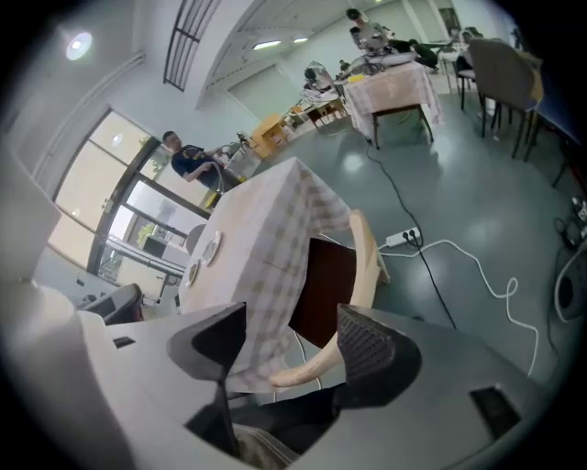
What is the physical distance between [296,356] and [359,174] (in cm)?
159.8

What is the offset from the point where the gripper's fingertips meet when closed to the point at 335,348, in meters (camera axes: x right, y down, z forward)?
(0.073, 0.108, 0.059)

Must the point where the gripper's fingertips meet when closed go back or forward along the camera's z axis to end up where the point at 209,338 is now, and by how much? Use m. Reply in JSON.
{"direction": "back", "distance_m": 0.054}

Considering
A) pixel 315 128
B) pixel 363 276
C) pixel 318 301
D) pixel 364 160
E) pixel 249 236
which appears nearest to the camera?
pixel 363 276

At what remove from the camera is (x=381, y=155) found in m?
1.045

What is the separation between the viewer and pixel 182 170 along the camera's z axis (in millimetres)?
1250

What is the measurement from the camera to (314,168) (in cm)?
172.0

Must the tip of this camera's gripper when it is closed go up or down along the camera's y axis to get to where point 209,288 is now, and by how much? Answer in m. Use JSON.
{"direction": "down", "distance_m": 0.104}

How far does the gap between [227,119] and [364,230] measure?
4472 mm

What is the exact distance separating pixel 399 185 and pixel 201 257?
1342mm

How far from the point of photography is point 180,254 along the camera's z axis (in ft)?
9.342

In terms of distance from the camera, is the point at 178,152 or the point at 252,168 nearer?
the point at 178,152

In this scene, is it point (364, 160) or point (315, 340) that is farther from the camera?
point (364, 160)

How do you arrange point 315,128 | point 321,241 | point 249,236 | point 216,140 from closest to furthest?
point 249,236
point 321,241
point 315,128
point 216,140

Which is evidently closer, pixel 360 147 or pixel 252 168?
pixel 360 147

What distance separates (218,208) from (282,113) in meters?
4.831

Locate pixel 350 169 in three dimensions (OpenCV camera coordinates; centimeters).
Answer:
(60.9, -70.0, 124.6)

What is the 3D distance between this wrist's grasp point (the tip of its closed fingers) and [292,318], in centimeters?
49.8

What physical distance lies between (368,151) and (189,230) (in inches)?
151.13

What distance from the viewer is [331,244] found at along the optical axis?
55.7 centimetres

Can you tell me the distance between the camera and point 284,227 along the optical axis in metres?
0.368

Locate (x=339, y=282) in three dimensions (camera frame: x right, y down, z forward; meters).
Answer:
(0.177, 0.158, 0.469)

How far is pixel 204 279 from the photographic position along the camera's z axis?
1.455 feet

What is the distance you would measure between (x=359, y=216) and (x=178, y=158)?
188.5cm

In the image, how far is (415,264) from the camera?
23.67 inches

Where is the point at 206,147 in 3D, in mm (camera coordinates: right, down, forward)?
(-2026, -2210, 2683)

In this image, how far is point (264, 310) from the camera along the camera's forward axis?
0.344m
